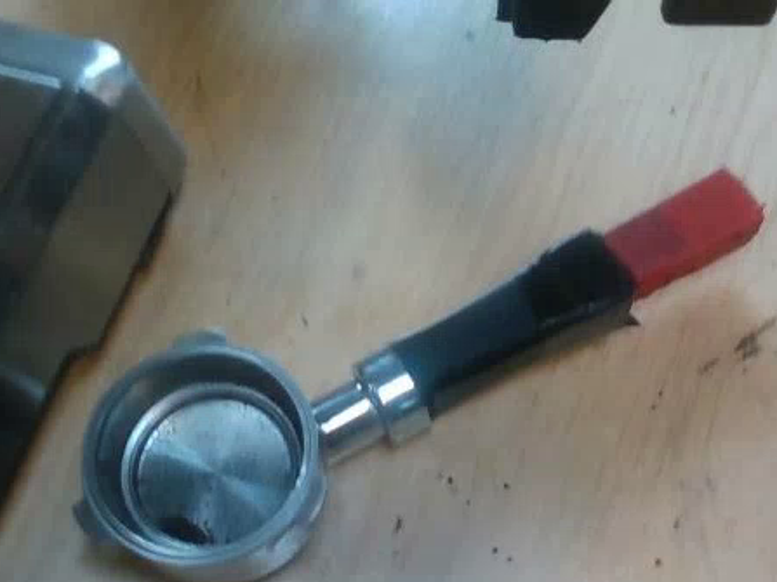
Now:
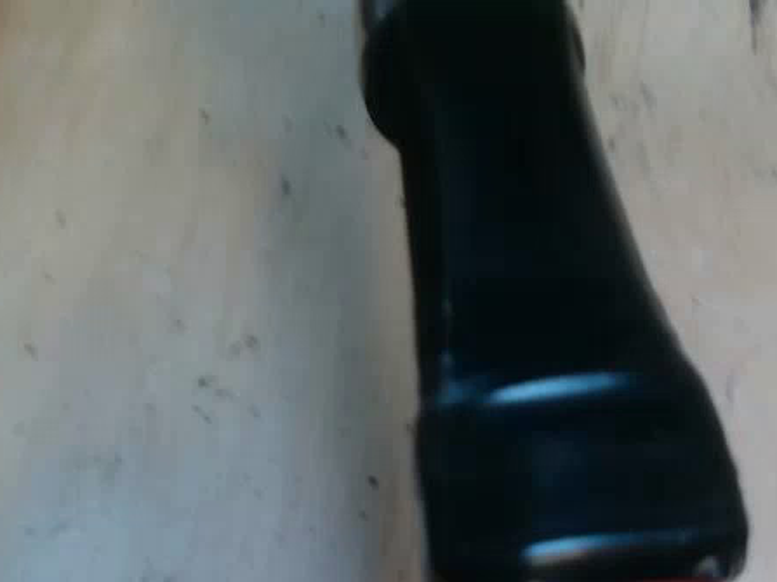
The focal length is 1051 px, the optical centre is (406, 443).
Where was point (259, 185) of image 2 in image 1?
[378, 519]
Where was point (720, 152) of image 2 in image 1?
[770, 543]
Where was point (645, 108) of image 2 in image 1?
[709, 495]
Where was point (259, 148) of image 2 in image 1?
[381, 487]
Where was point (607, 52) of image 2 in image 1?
[681, 441]
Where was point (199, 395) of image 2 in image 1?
out of view
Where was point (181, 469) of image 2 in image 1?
out of view
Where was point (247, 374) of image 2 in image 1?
out of view
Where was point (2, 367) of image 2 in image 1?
out of view
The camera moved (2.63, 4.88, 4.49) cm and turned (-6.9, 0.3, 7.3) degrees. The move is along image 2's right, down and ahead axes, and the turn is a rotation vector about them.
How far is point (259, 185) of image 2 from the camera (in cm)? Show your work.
Same point in image 1: (378, 519)
Lens distortion: small
With the camera's turn undone = (378, 519) rotated by (6.9, -0.3, -7.3) degrees = (374, 396)
Parallax in y = 396 − 185 = 211 px
Pixels from centre = 396 − 443 = -47 px
Depth = (focal length × move down − pixels from centre × move ahead) / parallax = (1051 × 4.88 − (-47) × 4.49) / 211 = (5128.88 − (-211.03)) / 211 = 5339.91 / 211 = 25.3 cm
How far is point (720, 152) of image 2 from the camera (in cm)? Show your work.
Same point in image 1: (770, 543)
Lens distortion: small
With the camera's turn undone = (770, 543) rotated by (6.9, -0.3, -7.3) degrees = (765, 370)
Parallax in y = 370 − 152 = 218 px
Pixels from centre = 370 − 443 = -73 px
Depth = (focal length × move down − pixels from centre × move ahead) / parallax = (1051 × 4.88 − (-73) × 4.49) / 218 = (5128.88 − (-327.77)) / 218 = 5456.65 / 218 = 25.0 cm
